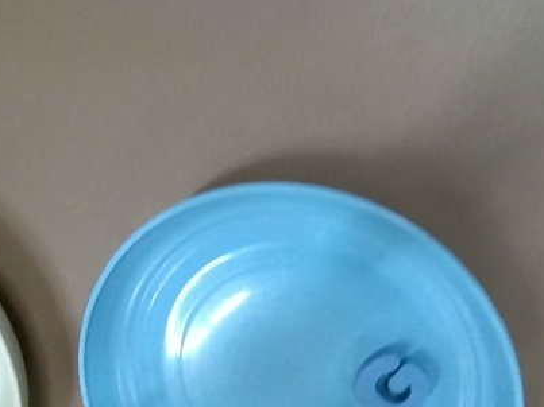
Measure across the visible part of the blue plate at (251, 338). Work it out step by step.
True size ≈ 19.4 cm
Edges: (81, 381), (520, 381)
Apparent size = 520 - 81 = 439 px
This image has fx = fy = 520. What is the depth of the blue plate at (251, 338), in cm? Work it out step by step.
Distance = focal length * true size / apparent size = 520 * 19.4 / 439 = 23.0 cm
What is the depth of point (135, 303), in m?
0.24
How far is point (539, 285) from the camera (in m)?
0.22
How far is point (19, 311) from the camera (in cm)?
27.8
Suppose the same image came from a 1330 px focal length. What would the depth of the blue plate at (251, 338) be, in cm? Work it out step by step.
Distance = focal length * true size / apparent size = 1330 * 19.4 / 439 = 58.8 cm
